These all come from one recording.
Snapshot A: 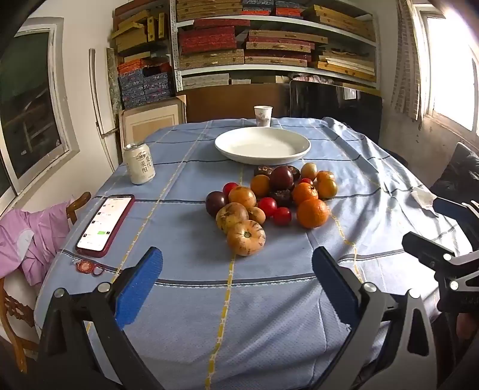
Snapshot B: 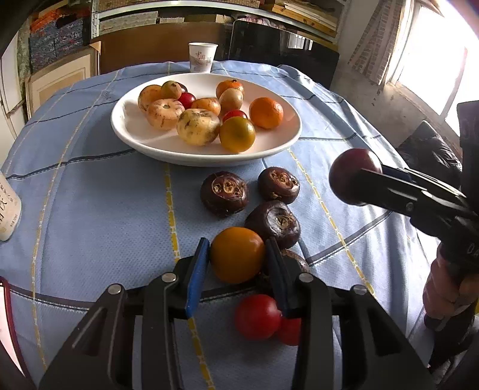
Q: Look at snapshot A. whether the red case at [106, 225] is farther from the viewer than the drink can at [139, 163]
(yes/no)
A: No
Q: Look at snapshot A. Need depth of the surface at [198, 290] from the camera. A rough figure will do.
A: The photo places the surface at [198, 290] at a depth of 182 millimetres.
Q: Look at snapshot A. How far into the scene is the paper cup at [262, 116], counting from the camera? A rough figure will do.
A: The paper cup at [262, 116] has a depth from the camera of 658 millimetres.
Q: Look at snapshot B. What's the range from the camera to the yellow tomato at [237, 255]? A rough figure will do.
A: The camera is separated from the yellow tomato at [237, 255] by 107 millimetres.
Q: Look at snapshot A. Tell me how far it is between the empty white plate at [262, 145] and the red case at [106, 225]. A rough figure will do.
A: A straight line from the empty white plate at [262, 145] to the red case at [106, 225] would be 453 millimetres long.
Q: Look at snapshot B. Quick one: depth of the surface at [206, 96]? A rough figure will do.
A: Seen from the camera, the surface at [206, 96] lies at a depth of 284 millimetres.
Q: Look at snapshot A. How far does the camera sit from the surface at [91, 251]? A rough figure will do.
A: Measured from the camera, the surface at [91, 251] is 219 millimetres away.
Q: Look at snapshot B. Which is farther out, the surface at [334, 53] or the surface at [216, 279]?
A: Comparing the surface at [216, 279] and the surface at [334, 53], the more distant object is the surface at [334, 53].
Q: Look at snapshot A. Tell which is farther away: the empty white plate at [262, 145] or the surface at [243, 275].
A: Depth comparison of the empty white plate at [262, 145] and the surface at [243, 275]: the farther is the empty white plate at [262, 145].
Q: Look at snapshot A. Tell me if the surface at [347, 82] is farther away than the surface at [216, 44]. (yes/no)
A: Yes
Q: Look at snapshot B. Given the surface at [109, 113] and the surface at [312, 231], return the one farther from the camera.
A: Of the two, the surface at [109, 113] and the surface at [312, 231], the farther is the surface at [109, 113].
